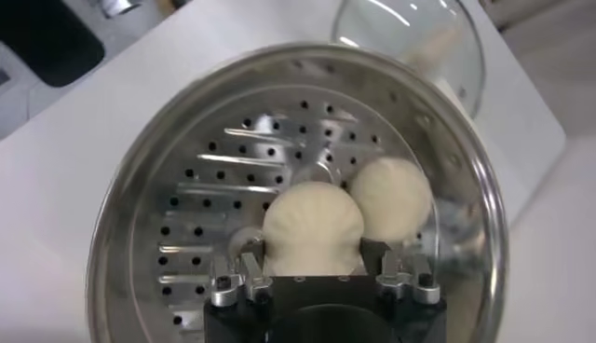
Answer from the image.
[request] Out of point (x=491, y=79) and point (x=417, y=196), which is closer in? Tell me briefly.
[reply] Point (x=417, y=196) is closer to the camera.
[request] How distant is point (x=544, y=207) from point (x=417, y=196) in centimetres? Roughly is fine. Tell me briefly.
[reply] Just about 39 cm.
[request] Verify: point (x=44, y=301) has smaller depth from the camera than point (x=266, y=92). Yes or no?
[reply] No.
